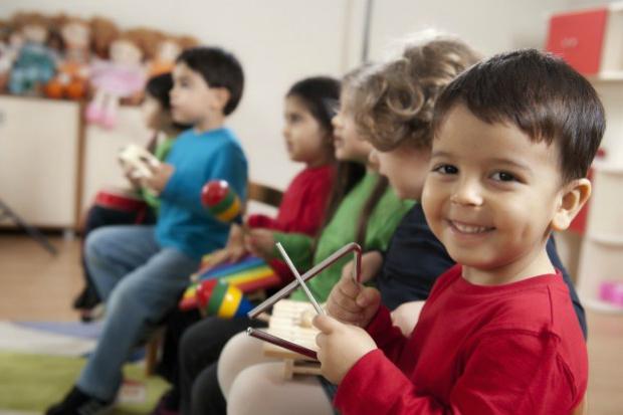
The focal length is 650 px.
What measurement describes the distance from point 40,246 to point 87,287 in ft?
4.51

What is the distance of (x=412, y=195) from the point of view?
0.98 metres

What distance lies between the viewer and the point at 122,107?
337 centimetres

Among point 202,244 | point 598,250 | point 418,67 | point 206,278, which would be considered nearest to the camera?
point 418,67

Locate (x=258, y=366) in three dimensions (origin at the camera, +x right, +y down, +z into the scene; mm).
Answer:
(-76, 230, 936)

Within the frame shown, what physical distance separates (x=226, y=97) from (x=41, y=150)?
1.92 meters

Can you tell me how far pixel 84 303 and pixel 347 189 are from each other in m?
1.10

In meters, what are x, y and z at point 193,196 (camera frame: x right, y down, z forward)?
(-0.30, -0.03, 1.62)

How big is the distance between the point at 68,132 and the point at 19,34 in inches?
22.5

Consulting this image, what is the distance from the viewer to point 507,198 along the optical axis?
0.56m

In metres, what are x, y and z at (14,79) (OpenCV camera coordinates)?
(-1.50, -0.65, 3.28)

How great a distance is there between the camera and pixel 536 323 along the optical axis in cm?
55

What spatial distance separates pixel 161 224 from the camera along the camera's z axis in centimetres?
172

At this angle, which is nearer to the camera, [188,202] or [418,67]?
[418,67]

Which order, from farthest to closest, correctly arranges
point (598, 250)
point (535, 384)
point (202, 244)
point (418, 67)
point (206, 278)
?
point (598, 250)
point (202, 244)
point (206, 278)
point (418, 67)
point (535, 384)

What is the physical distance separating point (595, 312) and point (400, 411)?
2.70 m

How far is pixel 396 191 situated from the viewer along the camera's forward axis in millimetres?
1001

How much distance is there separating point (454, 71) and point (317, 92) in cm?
58

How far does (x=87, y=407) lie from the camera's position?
1.44m

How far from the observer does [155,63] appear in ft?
11.3

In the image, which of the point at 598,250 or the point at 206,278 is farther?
the point at 598,250

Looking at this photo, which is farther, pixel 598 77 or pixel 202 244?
pixel 598 77

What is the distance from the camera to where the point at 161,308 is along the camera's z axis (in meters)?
1.51
